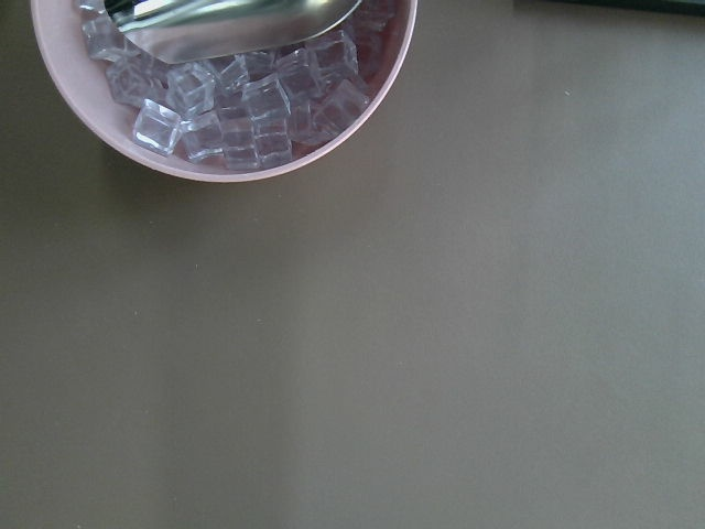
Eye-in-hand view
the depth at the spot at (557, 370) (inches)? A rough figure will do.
~14 inches
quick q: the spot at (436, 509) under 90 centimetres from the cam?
Yes
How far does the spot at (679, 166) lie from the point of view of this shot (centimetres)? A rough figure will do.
~36 centimetres
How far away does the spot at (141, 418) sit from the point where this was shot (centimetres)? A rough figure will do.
~36 centimetres
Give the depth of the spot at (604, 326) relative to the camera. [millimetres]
~361 millimetres
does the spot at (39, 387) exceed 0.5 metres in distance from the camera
No
